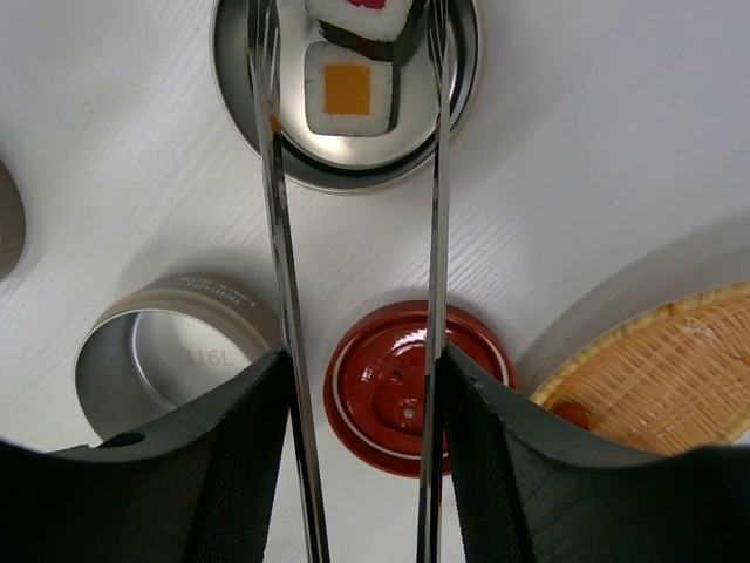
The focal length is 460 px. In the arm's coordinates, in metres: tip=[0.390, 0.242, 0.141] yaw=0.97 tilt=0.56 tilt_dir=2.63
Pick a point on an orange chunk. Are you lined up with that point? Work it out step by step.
Orange chunk: pixel (347, 81)
Going straight down, the gripper lands at: (378, 255)
Gap right in the image: about -0.014 m
Gap up in the image: about 0.090 m
Image right, in the arm's axes = (cos(yaw), sin(yaw)) = (cos(0.97), sin(0.97)) = (0.565, 0.825)
Image up, in the arm's axes = (-sin(yaw), cos(yaw)) = (-0.825, 0.565)
Move = gap right * image right + gap up * image up = -0.014 * (0.565, 0.825) + 0.090 * (-0.825, 0.565) = (-0.082, 0.039) m
Goal = tip + move = (0.390, 0.242) + (-0.082, 0.039) = (0.308, 0.281) m
Length of the move = sqrt((-0.082)^2 + 0.039^2) = 0.091 m
Lined up (within 0.02 m)? 0.091 >= 0.02, so no
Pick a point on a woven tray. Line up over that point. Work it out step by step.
Woven tray: pixel (660, 386)
Going straight down, the gripper lands at: (378, 255)
Gap right in the image: about 0.170 m
Gap up in the image: about -0.074 m
Image right, in the arm's axes = (cos(yaw), sin(yaw)) = (cos(0.97), sin(0.97)) = (0.565, 0.825)
Image up, in the arm's axes = (-sin(yaw), cos(yaw)) = (-0.825, 0.565)
Move = gap right * image right + gap up * image up = 0.170 * (0.565, 0.825) + (-0.074) * (-0.825, 0.565) = (0.157, 0.098) m
Goal = tip + move = (0.390, 0.242) + (0.157, 0.098) = (0.547, 0.340) m
Length of the move = sqrt(0.157^2 + 0.098^2) = 0.185 m
Already lined up (within 0.02 m)? 0.185 >= 0.02, so no
